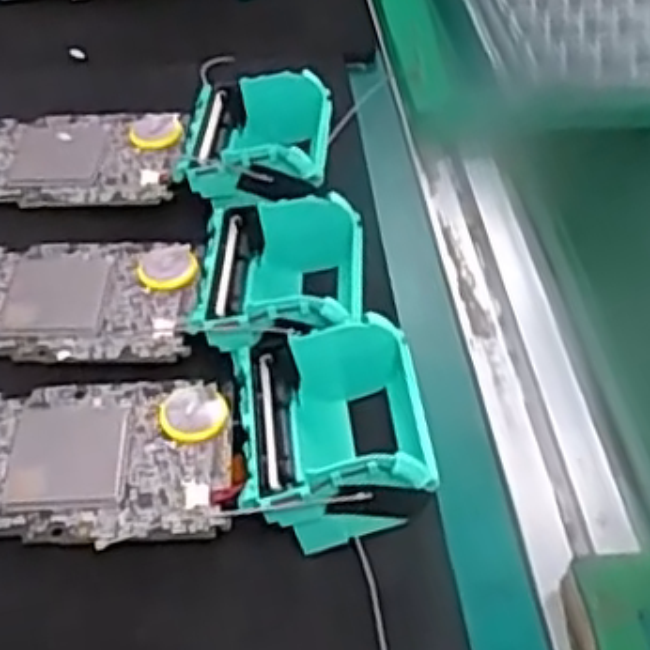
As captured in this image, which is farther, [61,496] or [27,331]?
[27,331]

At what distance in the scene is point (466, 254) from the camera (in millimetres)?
477

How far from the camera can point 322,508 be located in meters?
0.341

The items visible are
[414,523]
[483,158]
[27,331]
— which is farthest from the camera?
[483,158]

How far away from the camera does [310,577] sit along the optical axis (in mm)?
357

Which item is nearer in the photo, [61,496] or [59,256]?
[61,496]

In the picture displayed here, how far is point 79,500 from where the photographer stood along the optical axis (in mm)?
354

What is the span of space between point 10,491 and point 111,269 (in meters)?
0.109

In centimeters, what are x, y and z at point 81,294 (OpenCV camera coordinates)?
(-9.8, -1.3, 41.9)

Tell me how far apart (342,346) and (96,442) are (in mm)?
93

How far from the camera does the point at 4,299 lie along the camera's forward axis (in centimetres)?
41.8

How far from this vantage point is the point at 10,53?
21.95 inches

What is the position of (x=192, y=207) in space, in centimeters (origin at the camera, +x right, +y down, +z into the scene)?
(-5.7, -5.1, 44.7)

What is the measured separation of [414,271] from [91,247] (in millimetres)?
149

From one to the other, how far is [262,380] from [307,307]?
1.20 inches

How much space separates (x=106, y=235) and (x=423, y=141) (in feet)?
0.536

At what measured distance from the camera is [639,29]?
0.551 metres

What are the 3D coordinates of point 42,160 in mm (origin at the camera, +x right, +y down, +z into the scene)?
(-130, -75, 470)

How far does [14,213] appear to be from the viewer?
456mm

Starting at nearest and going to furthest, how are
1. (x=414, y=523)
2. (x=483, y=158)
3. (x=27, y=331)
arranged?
(x=414, y=523) → (x=27, y=331) → (x=483, y=158)

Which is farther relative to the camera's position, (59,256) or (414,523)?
(59,256)

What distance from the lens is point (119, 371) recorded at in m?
0.395

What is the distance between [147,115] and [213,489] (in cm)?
20.6
